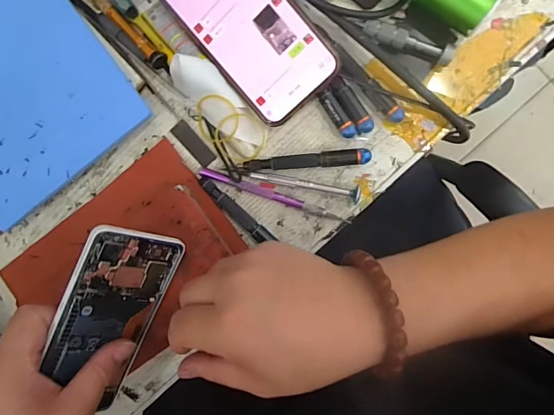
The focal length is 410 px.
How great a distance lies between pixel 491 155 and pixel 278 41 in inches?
38.58

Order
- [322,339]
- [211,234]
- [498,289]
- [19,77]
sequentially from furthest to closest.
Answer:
[19,77]
[211,234]
[498,289]
[322,339]

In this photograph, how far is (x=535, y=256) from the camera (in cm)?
27.9

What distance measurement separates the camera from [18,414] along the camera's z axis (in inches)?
9.75

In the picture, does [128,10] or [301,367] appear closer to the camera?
[301,367]

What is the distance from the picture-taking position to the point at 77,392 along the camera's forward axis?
27.8 cm

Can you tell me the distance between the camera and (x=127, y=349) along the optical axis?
1.040ft

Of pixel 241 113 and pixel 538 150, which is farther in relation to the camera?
pixel 538 150

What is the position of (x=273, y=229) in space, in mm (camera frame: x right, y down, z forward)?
(-4, 19, 363)

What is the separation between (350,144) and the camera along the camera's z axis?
36.0 centimetres

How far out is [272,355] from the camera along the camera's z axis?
24.1cm

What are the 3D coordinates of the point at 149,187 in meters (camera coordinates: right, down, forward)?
(-0.114, -0.018, 0.365)

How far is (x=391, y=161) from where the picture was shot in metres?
0.36

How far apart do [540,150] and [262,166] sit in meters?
1.06

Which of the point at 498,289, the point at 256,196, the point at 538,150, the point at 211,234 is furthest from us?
the point at 538,150

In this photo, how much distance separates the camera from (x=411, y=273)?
10.85 inches

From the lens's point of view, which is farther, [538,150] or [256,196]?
[538,150]

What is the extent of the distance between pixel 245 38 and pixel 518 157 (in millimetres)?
1044

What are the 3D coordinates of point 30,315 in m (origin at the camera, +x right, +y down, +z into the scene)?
(-0.167, 0.073, 0.273)

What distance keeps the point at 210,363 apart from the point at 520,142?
113.1cm

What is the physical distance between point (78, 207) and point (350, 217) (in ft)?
0.81

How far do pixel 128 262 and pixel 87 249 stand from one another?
0.111 ft

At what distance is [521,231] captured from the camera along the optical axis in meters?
0.29
